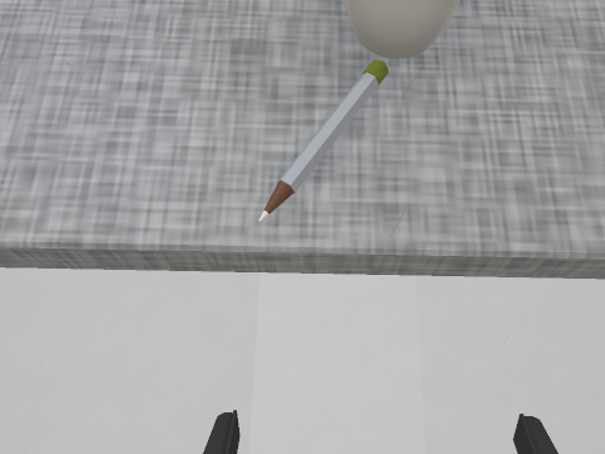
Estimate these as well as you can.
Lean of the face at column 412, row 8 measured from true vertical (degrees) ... 2
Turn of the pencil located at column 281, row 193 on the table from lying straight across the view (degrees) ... 56
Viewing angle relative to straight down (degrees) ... 24
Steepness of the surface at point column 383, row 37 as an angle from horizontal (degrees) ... 78
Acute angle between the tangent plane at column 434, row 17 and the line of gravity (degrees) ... 6
